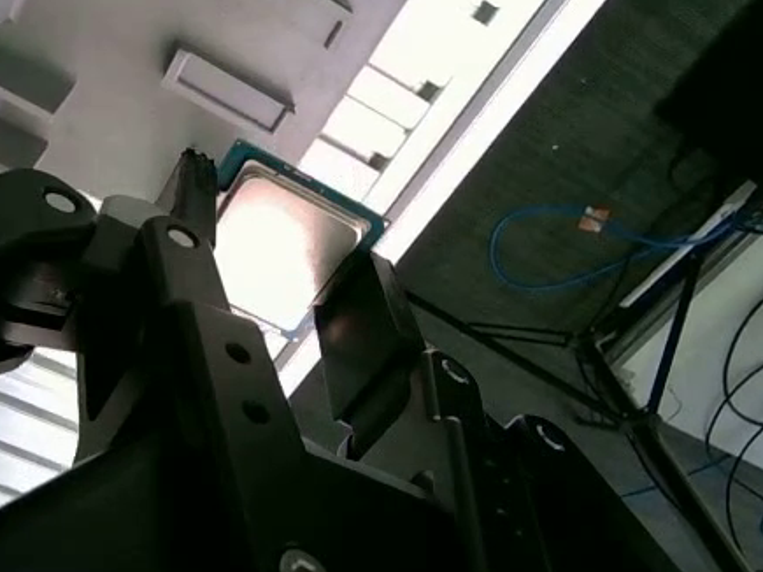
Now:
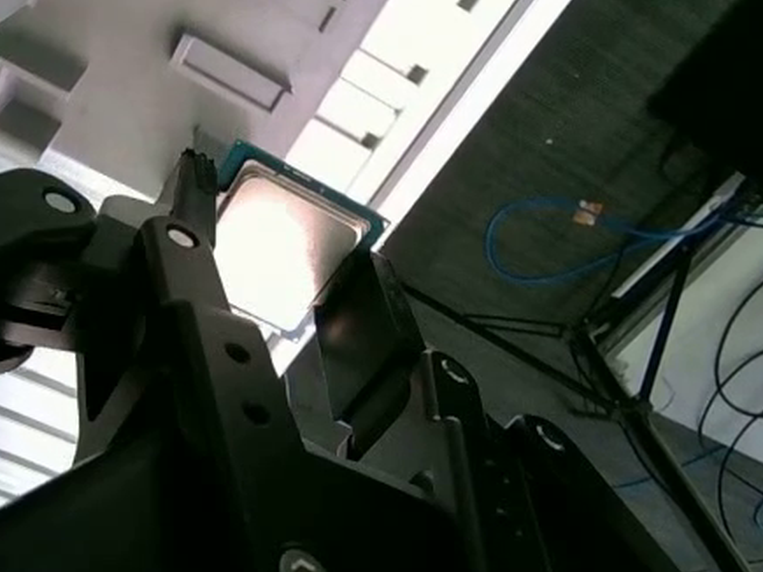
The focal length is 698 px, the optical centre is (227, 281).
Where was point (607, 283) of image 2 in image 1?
[613, 291]
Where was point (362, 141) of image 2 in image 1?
[369, 161]
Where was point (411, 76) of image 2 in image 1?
[422, 93]
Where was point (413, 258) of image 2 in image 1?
[418, 267]
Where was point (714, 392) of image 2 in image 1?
[722, 401]
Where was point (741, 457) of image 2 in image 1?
[749, 466]
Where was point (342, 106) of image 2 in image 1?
[349, 125]
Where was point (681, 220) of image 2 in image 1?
[690, 228]
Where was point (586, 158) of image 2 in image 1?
[593, 164]
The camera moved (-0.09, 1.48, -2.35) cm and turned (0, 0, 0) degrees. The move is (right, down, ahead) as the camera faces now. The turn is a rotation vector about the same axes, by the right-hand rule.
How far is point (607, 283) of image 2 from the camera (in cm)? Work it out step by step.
In image 1: (613, 291)
Lens distortion: small
Corrected for the turn = (613, 291) rotated by (0, 0, 0) degrees = (613, 291)
Parallax in y = 291 − 283 = 8 px, too small to triangulate
Depth ≈ 140.1 cm
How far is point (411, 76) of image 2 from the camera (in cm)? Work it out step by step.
In image 1: (422, 93)
Lens distortion: small
Corrected for the turn = (422, 93) rotated by (0, 0, 0) degrees = (422, 93)
Parallax in y = 93 − 76 = 17 px
Pixels from centre = 93 − 281 = -188 px
Depth = (focal length × move down − pixels from centre × move ahead) ÷ parallax = (698 × 1.48 − (-188) × (-2.35)) ÷ 17 = (1033.04 − 441.8) ÷ 17 = 591.24 ÷ 17 = 34.8 cm
